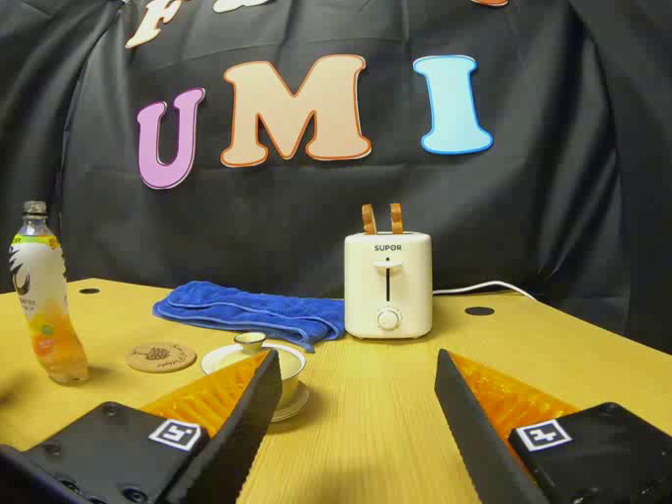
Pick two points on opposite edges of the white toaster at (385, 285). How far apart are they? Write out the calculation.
Real size ≈ 12.9 cm
Edges: (345, 285), (432, 285)
Size in the image = 432 - 345 = 87 px
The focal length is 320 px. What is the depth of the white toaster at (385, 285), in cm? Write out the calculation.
Distance = focal length * real size / size in the image = 320 * 12.9 / 87 = 47.4 cm
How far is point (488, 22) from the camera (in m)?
0.747
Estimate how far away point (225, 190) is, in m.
0.800
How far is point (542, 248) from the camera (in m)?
0.699
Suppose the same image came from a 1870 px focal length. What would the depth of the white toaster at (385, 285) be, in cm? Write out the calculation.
Distance = focal length * real size / size in the image = 1870 * 12.9 / 87 = 277.3 cm
